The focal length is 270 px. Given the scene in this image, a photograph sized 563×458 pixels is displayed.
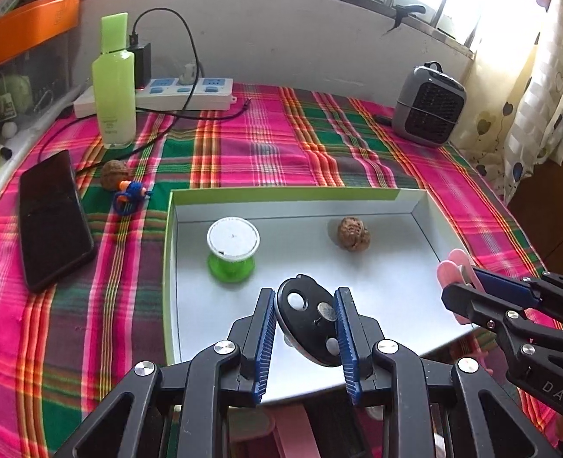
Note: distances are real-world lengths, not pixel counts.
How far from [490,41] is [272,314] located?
31.62 inches

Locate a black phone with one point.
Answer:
[52,219]

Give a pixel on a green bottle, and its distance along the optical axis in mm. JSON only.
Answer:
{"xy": [114, 84], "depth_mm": 206}

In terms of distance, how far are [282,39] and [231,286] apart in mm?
493

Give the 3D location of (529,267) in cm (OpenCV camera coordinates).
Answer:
(34.7, 5.7, 25.3)

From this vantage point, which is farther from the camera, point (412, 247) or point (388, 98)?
point (388, 98)

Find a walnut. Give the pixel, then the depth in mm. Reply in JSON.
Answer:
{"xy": [353, 233], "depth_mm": 203}

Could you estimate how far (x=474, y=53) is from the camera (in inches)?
18.26

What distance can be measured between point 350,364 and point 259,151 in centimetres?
25.3

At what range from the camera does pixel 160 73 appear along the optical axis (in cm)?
43.6

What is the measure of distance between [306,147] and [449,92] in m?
0.262

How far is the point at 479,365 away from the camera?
0.186ft

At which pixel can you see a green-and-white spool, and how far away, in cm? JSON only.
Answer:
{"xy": [231, 248], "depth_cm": 16.3}

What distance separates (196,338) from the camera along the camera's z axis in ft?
0.500

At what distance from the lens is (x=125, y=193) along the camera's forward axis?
0.638ft

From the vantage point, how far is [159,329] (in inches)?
6.00

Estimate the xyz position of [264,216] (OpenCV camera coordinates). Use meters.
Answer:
(-0.015, -0.010, 0.224)

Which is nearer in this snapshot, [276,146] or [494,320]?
[494,320]

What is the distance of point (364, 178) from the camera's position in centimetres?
29.6

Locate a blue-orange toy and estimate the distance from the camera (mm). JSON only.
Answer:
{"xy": [131, 193], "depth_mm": 201}

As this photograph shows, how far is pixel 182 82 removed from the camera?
33.6 centimetres

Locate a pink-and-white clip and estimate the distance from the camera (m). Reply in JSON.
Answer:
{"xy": [457, 265], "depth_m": 0.143}

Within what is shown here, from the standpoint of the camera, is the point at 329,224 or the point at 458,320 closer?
the point at 458,320
